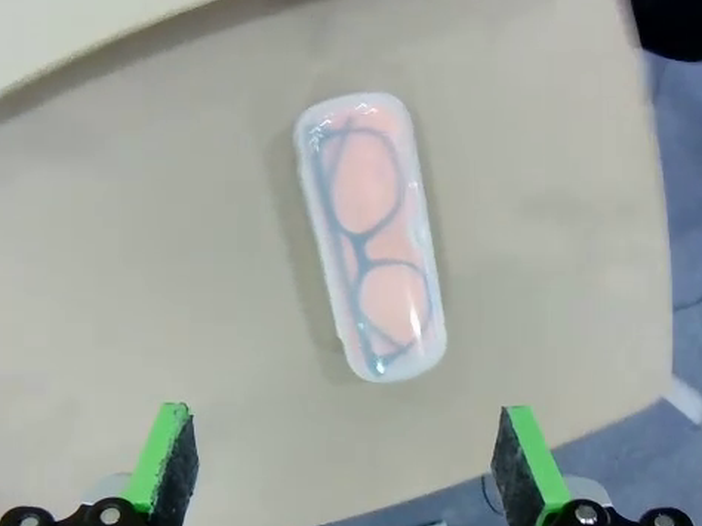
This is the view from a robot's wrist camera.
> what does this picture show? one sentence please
a translucent case with a pair of dark-framed glasses and something pink inside lies on a beige table, with two green and black gripper fingers at the bottom of the view.
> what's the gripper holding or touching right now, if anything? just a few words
nothing, it's empty
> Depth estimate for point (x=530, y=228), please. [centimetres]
32.1 centimeters
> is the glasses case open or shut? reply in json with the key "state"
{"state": "shut"}
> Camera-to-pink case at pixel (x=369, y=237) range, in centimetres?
30.6 centimeters
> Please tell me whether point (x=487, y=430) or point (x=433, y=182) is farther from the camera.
point (x=487, y=430)
